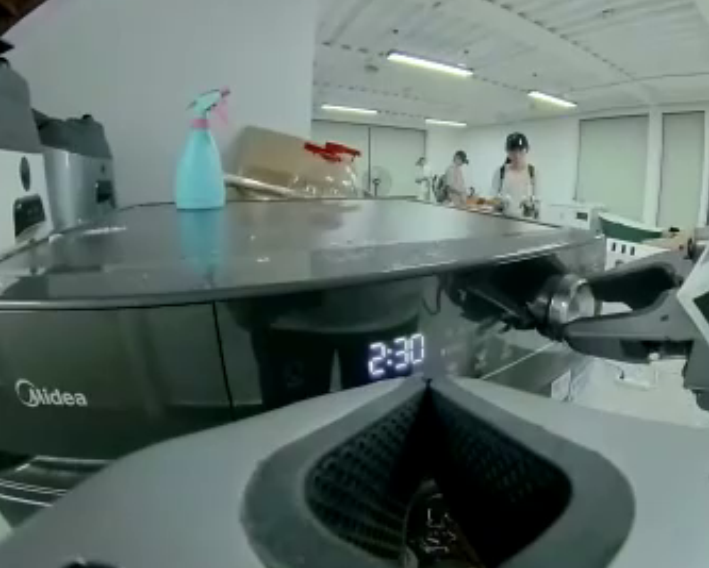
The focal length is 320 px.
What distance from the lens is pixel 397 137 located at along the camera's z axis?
5445 mm

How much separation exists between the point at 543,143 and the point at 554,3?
8.925 ft

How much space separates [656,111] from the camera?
291.3cm

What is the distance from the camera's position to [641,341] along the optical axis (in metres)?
0.171

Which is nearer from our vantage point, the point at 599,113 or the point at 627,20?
the point at 627,20

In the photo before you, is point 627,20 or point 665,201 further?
point 665,201

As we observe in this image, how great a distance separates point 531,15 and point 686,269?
3.568m

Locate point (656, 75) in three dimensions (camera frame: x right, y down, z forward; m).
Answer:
(4.007, -2.715, 2.531)

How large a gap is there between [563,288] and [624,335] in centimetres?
7.8

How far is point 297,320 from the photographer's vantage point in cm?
17.9

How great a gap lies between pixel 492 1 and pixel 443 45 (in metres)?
1.159

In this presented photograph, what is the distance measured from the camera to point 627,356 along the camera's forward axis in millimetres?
183

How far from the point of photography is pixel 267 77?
1490 mm

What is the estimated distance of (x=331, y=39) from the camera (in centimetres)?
329.9

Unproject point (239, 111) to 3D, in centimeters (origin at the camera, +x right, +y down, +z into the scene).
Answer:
(-59.8, -81.9, 144.6)

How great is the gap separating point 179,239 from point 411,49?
14.337 feet

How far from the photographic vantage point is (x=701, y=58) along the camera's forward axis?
1727mm

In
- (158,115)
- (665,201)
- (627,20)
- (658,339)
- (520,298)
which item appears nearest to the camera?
(658,339)

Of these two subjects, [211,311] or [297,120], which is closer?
[211,311]

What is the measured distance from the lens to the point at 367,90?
487.7 cm

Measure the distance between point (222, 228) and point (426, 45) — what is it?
4.171 meters

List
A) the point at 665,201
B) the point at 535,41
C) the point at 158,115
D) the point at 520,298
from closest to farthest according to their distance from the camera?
the point at 520,298 < the point at 158,115 < the point at 535,41 < the point at 665,201

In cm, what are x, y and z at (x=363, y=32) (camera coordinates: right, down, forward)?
(-2.3, -288.2, 306.0)
